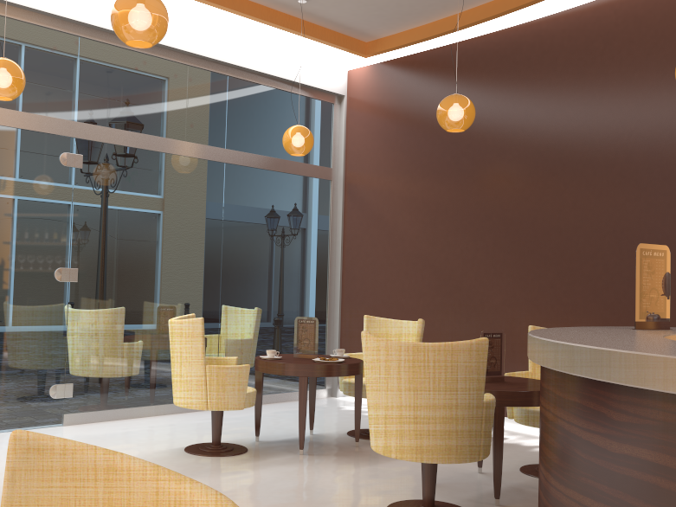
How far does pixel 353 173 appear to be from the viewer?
8.83 meters

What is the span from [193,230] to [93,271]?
1.15m

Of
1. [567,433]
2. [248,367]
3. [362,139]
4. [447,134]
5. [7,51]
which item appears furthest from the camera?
[362,139]

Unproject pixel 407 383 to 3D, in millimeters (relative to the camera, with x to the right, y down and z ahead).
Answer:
(365, 688, 4074)

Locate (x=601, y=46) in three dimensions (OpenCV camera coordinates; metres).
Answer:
(2.24, -1.76, 6.63)

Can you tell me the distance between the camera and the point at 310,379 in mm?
6549

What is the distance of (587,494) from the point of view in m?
2.47

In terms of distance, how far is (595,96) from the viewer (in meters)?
6.66

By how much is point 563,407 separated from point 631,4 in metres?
4.83

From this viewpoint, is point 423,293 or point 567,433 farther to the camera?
point 423,293

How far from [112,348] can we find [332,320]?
282 centimetres

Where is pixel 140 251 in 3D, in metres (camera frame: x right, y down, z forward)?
(-1.84, -0.02, 7.08)

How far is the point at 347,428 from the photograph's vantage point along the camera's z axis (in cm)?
688

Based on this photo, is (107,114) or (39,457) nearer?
(39,457)

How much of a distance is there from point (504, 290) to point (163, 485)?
6.51 m

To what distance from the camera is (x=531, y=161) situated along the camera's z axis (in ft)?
23.5

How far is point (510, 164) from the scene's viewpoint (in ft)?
24.1

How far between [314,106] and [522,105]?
8.15 feet

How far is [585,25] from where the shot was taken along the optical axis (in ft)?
22.2

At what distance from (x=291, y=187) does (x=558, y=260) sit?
3.03 m

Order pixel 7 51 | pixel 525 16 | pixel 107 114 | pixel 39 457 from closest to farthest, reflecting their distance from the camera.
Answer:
pixel 39 457, pixel 7 51, pixel 107 114, pixel 525 16

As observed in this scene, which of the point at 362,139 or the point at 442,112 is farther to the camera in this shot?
the point at 362,139

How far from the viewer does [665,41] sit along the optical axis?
241 inches
